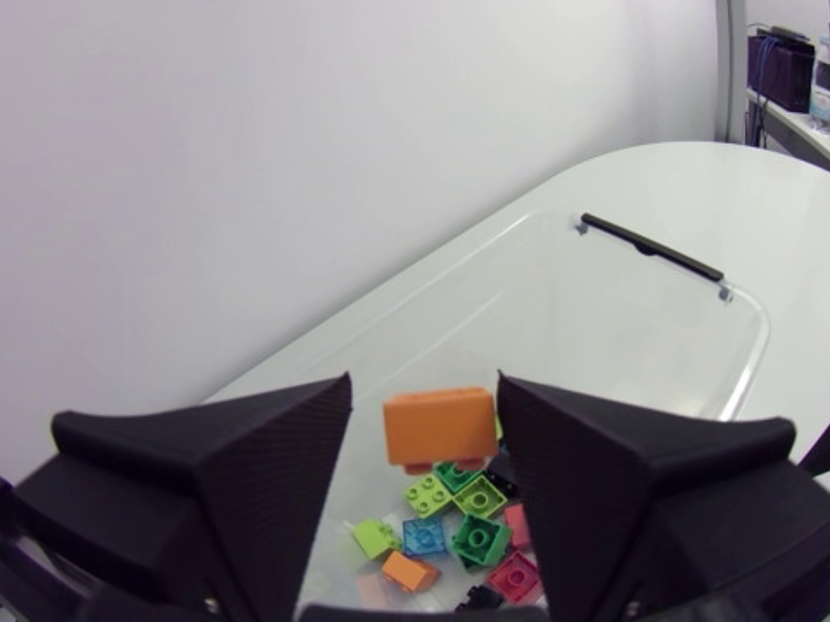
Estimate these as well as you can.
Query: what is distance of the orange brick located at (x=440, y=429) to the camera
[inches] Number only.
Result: 3.9
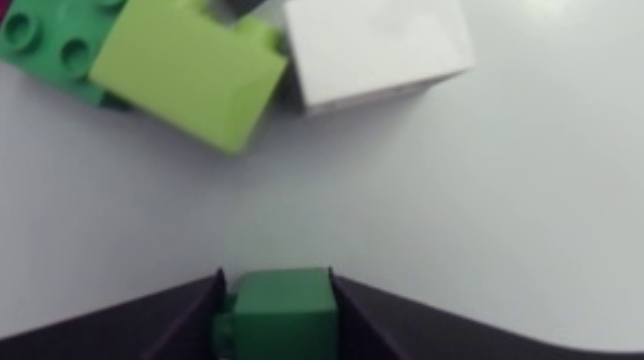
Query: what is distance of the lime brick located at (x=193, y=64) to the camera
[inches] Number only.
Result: 3.5
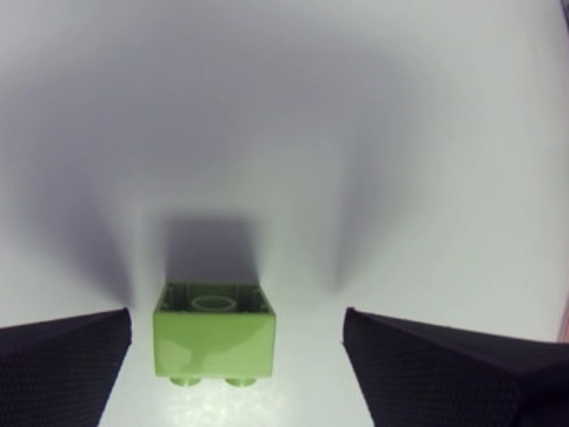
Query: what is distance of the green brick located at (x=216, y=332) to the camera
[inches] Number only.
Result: 3.6
